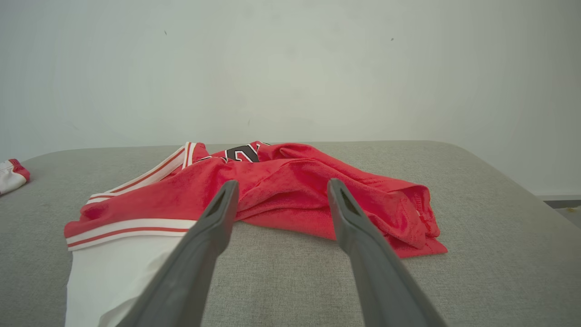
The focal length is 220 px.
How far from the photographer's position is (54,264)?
225 millimetres

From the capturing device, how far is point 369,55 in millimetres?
564

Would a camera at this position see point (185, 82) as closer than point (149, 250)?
No

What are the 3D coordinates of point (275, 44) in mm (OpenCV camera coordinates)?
(-43, -343, 559)

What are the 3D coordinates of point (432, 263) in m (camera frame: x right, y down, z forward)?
(0.138, 0.083, 0.214)

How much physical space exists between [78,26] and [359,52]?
0.74 m

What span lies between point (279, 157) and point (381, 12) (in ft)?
1.64

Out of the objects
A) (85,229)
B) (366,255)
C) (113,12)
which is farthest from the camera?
(113,12)

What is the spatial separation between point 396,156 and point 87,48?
0.83 meters

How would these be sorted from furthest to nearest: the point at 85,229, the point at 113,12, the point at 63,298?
the point at 113,12 → the point at 85,229 → the point at 63,298

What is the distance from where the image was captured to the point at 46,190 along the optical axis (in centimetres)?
33.7

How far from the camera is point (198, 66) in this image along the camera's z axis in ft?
1.93

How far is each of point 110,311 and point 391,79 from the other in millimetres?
697

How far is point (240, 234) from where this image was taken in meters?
0.25

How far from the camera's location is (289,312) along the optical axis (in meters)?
0.19

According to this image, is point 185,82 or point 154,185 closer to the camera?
point 154,185

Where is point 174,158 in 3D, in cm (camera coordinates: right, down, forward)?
(-19.2, -3.4, 35.8)

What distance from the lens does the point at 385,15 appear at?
0.52 metres

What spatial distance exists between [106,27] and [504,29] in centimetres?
101.3

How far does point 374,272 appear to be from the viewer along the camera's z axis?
0.07m

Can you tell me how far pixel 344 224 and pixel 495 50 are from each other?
76.2 cm

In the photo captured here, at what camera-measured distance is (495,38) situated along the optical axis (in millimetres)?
529

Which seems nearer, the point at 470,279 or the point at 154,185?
the point at 470,279
